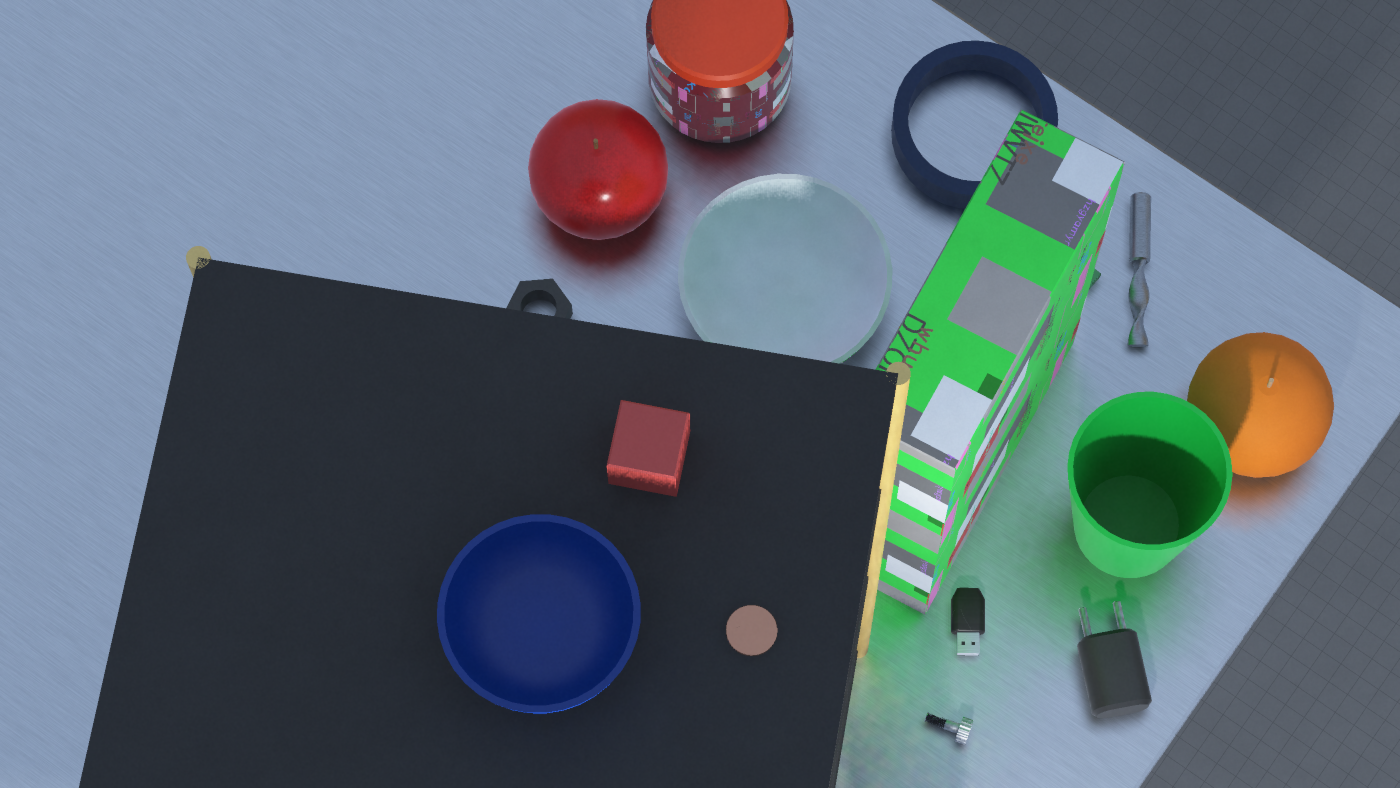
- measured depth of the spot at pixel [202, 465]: 161 centimeters.
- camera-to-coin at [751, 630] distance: 159 centimeters.
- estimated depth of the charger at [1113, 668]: 208 centimeters.
